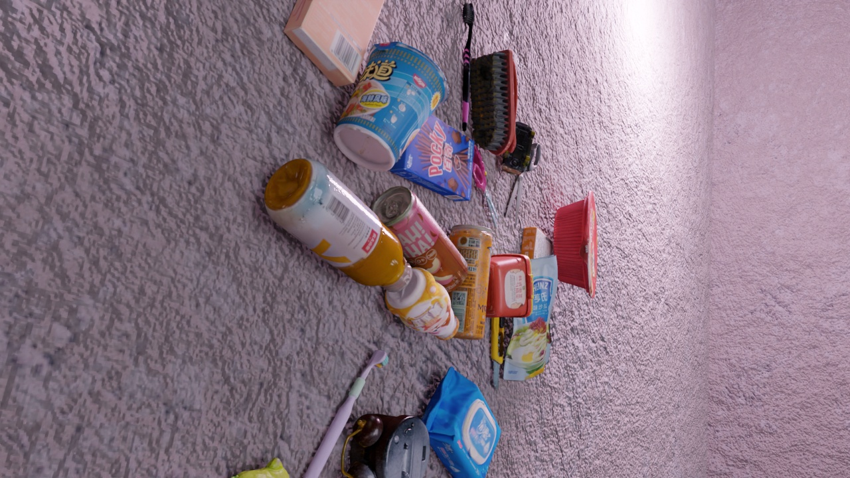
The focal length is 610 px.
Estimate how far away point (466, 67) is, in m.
0.854
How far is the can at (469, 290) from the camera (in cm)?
80.1
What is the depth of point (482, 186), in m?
0.877
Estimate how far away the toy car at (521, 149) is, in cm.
95.9
